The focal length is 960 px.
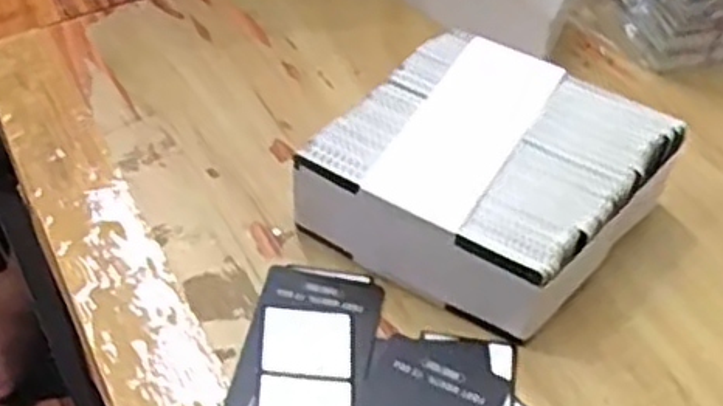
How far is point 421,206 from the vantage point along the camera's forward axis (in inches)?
14.65

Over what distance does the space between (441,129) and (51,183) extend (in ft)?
0.605

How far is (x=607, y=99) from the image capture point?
16.41 inches

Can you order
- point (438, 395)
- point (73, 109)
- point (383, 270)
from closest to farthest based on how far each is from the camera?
point (438, 395), point (383, 270), point (73, 109)

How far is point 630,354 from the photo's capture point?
0.392 m

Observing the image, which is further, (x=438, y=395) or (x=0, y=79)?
(x=0, y=79)

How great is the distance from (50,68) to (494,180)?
0.241 m

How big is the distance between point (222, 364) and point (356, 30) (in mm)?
211

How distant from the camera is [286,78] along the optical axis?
0.493 m

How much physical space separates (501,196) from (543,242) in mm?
24

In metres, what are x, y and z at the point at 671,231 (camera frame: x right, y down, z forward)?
(0.132, 0.012, 0.437)

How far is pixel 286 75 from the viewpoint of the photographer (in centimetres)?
49.5

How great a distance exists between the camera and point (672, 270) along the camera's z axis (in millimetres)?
423

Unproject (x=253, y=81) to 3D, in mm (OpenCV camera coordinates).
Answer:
(-55, -63, 489)

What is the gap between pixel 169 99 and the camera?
0.472 m

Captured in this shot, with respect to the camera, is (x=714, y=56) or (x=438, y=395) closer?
(x=438, y=395)

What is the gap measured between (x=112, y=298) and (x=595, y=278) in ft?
0.662

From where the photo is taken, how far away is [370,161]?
38.5 cm

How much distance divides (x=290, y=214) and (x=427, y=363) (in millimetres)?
94

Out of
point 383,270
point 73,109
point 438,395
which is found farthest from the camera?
point 73,109

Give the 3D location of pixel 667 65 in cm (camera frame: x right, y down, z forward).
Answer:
(15.1, -6.9, 50.4)

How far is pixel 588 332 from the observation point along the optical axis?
399 millimetres
